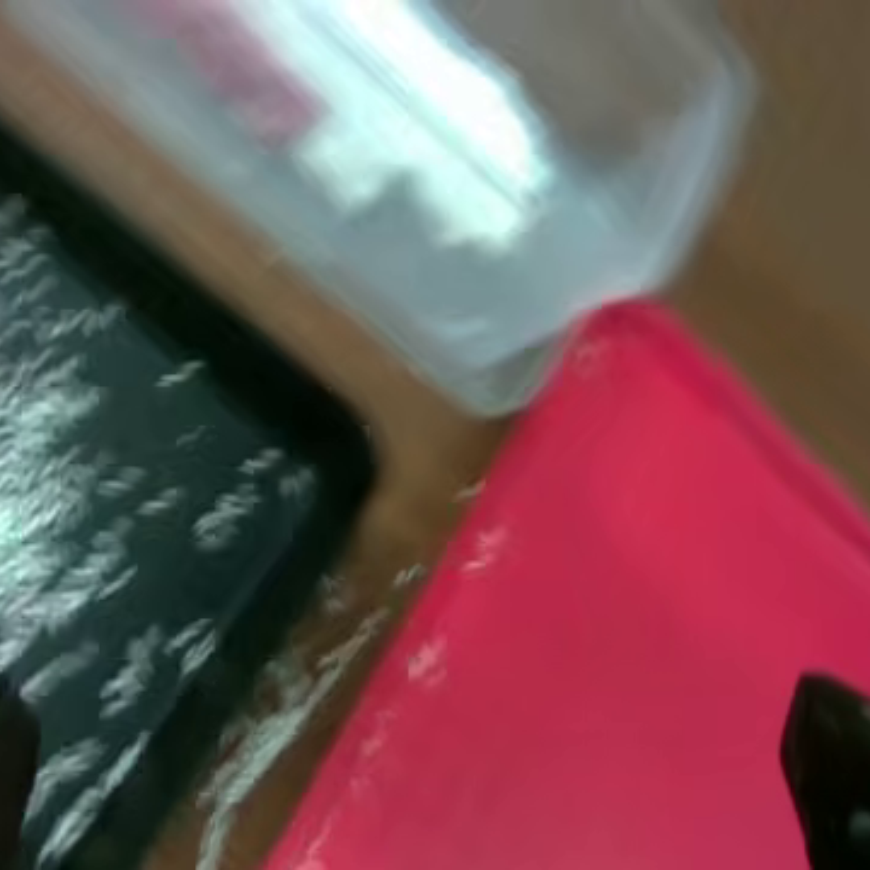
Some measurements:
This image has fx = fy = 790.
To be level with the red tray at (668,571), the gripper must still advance 242 millimetres.
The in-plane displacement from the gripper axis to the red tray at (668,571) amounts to 125 millimetres to the right and 153 millimetres down.
